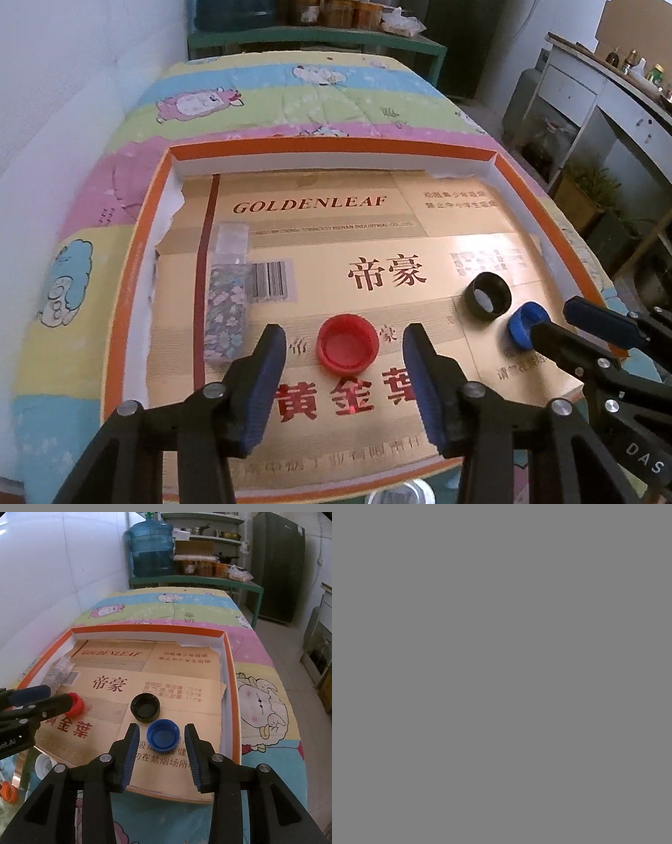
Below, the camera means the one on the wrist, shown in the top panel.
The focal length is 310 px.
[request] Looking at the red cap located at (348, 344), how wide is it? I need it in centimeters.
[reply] ~3.0 centimeters
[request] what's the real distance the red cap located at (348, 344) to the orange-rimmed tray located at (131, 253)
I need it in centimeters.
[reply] ~12.7 centimeters
